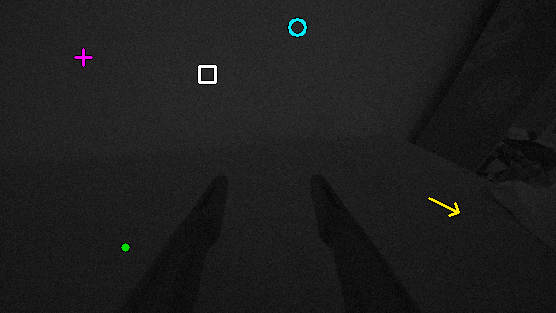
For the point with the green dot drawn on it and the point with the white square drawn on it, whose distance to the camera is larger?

point with the white square drawn on it

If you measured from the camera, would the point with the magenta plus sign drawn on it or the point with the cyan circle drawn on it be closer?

point with the magenta plus sign drawn on it

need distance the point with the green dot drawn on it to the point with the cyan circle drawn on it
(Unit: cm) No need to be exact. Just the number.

45

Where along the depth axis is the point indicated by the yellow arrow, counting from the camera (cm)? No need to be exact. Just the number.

25

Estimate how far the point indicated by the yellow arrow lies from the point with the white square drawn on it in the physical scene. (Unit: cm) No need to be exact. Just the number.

42

